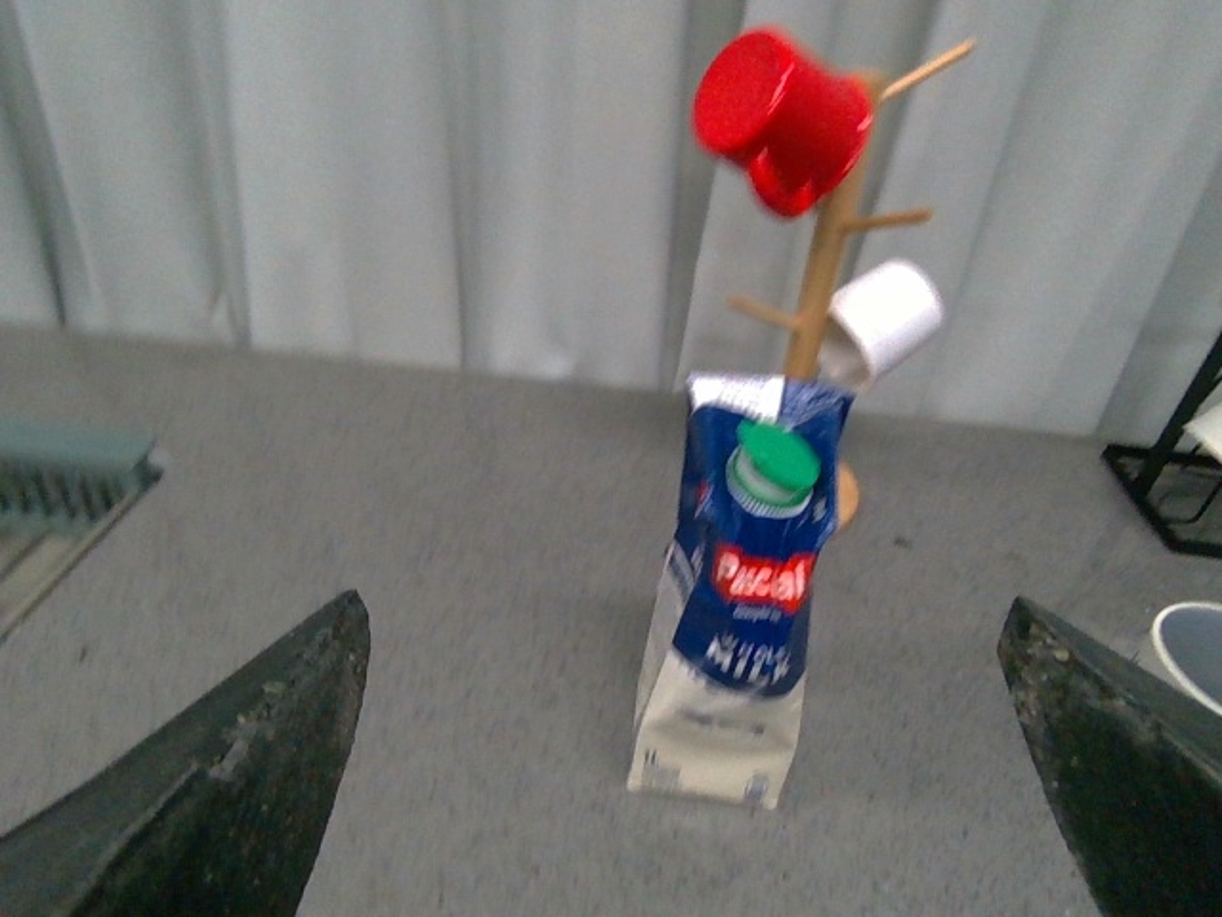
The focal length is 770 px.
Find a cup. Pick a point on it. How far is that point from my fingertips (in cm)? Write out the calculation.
Where the fingertips would meet: at (677, 631), depth ≈ 10.2 cm
Cup: at (774, 113), depth ≈ 37.1 cm
Ahead = object depth − fingertip depth = 37.1 − 10.2 = 26.9 cm
Right of the fingertips ≈ 7.1 cm
Down from the fingertips ≈ -19.6 cm
Distance = √(ahead² + right² + down²) = √(26.9² + 7.1² + (-19.6)²) = 34.0 cm
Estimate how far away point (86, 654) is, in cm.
41.6
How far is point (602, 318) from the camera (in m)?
0.670
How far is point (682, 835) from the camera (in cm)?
35.8
